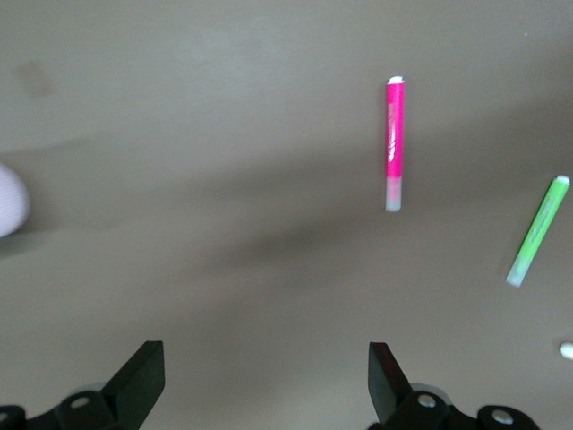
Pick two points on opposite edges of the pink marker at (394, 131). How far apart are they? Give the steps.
Actual size ≈ 13.4 cm
Endpoints: (393, 211), (395, 76)
Size in pixels = √((395 − 393)² + (211 − 76)²) = 135 px
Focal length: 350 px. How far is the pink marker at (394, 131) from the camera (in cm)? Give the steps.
Depth = focal length × actual size ÷ size in pixels = 350 × 13.4 ÷ 135 = 34.7 cm
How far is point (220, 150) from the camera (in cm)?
33.7
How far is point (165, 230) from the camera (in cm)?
35.9
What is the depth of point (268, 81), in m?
0.321
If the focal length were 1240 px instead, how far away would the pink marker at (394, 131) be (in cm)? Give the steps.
Depth = focal length × actual size ÷ size in pixels = 1240 × 13.4 ÷ 135 = 123.1 cm
